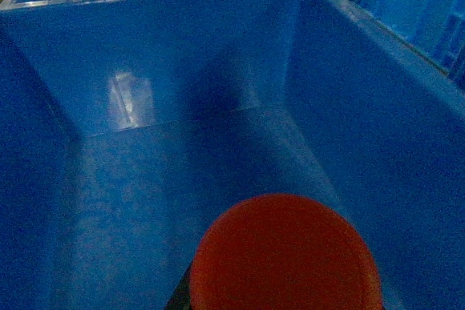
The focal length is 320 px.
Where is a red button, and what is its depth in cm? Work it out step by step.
Pixel: (287, 282)
Endpoints: (189, 280), (379, 280)
Size in the image = 379 − 189 = 190 px
Real size ≈ 4.0 cm
Distance = focal length × real size ÷ size in the image = 320 × 4.0 ÷ 190 = 6.7 cm
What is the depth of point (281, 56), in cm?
42.0
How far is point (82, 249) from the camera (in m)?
0.334
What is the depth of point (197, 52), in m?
0.395
